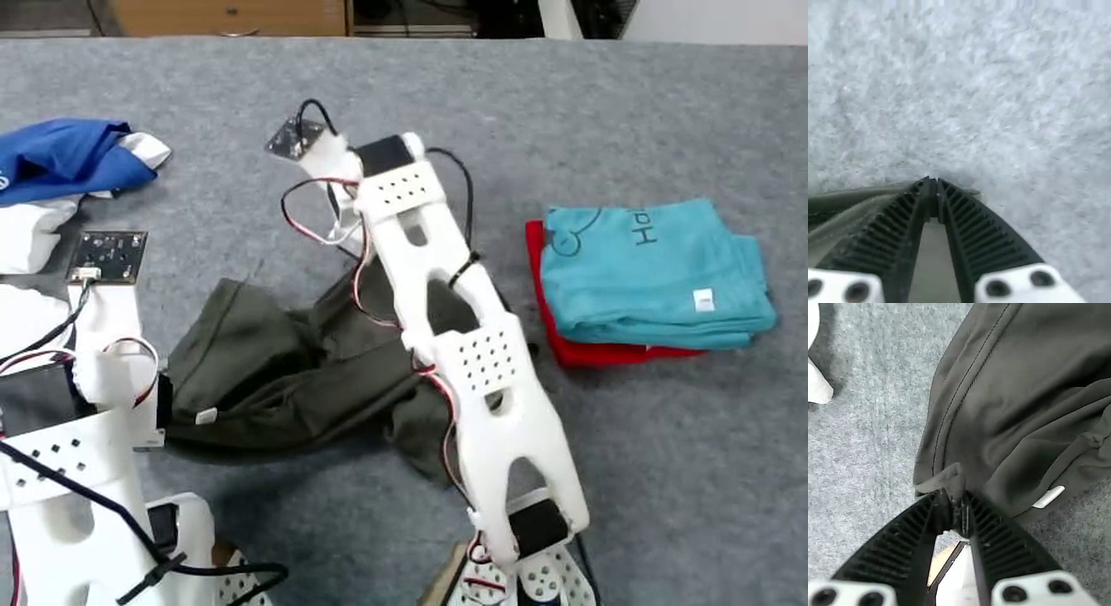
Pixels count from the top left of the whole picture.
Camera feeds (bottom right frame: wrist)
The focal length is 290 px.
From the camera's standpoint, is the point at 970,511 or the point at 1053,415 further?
the point at 1053,415

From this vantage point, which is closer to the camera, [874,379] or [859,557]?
[859,557]

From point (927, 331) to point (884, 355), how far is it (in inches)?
1.39

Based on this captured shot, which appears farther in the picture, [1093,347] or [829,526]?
[829,526]

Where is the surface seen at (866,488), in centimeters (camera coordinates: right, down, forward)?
(-7.5, 2.8, 23.3)

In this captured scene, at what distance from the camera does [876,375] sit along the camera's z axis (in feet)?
0.69

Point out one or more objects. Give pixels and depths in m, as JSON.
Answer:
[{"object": "olive shirt", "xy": [1035, 398], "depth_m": 0.183}]

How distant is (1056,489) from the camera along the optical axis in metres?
0.19

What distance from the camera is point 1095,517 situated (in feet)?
0.72

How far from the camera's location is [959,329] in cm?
19.5

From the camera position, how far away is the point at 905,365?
0.675ft

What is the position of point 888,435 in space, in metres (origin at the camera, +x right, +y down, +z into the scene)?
(-0.054, -0.014, 0.220)

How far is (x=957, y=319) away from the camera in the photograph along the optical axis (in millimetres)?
195

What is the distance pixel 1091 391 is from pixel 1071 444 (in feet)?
0.12

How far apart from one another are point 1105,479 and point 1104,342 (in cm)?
9.7

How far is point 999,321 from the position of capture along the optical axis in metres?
0.18

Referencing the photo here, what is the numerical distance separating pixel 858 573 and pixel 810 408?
6.92 inches

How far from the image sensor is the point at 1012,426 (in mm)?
191
